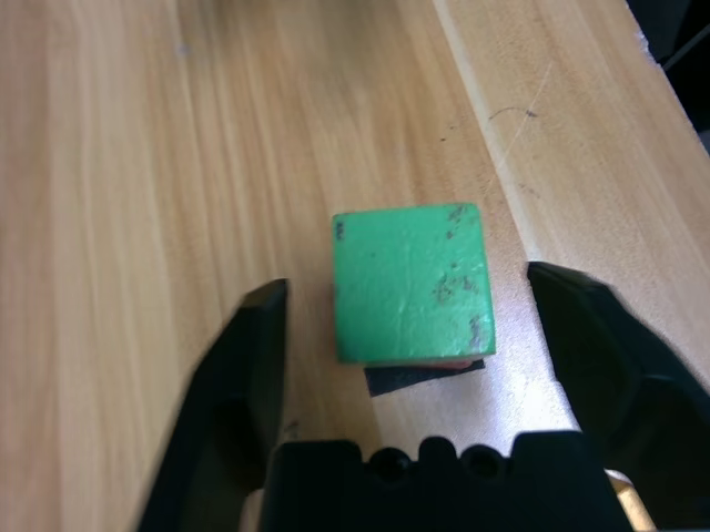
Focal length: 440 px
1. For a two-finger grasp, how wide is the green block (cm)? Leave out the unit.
4.0
